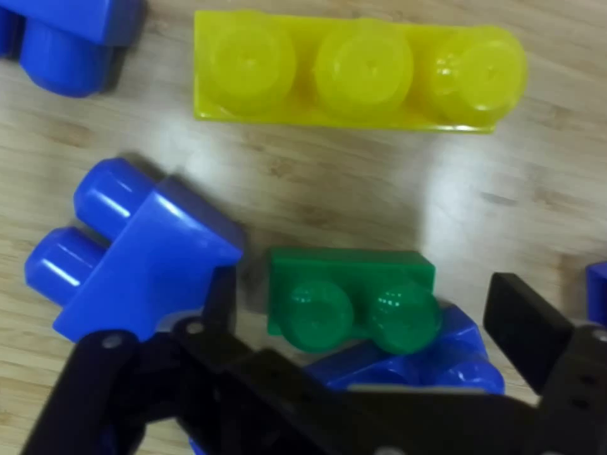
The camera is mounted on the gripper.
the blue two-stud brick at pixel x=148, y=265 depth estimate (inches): 6
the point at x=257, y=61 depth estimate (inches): 5
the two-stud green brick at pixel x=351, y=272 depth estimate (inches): 7
